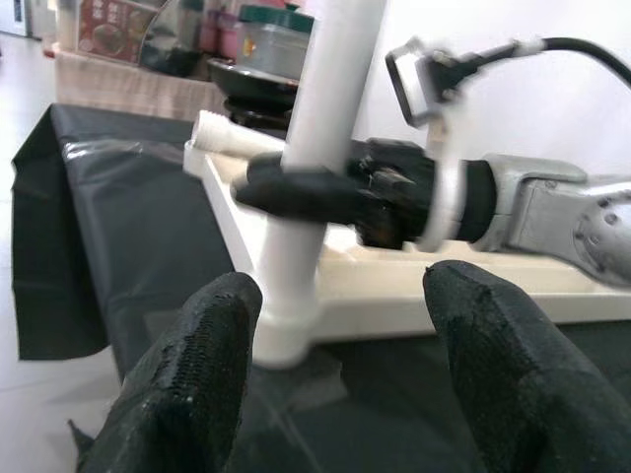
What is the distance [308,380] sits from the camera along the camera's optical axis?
9.81 inches

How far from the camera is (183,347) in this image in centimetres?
6.7

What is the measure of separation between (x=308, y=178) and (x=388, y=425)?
0.15 metres

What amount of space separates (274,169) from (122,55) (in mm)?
1313

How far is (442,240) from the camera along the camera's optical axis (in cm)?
22.5

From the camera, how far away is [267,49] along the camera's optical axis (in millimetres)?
1140

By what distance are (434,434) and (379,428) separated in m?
0.04

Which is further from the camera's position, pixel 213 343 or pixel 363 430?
pixel 363 430

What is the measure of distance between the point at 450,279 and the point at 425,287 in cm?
1.7

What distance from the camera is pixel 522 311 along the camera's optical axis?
7.0 centimetres

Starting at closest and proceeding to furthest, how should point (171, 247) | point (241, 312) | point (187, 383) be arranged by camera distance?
point (187, 383) → point (241, 312) → point (171, 247)

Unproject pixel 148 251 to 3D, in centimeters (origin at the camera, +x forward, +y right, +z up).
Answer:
(33.9, -14.5, -1.4)

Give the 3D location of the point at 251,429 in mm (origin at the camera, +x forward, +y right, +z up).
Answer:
(210, -36, -102)

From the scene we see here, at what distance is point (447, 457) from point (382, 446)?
0.04m

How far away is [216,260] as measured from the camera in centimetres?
35.2

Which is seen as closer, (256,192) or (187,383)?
(187,383)

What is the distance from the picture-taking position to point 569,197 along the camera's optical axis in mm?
207

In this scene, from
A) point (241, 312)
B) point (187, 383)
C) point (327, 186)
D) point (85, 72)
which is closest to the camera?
point (187, 383)

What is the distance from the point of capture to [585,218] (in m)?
0.20

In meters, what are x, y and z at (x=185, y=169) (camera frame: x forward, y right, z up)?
(0.521, -0.175, 0.085)

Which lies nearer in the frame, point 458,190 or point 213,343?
point 213,343

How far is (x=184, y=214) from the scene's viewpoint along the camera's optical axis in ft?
1.37

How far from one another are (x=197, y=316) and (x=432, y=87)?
7.21 inches
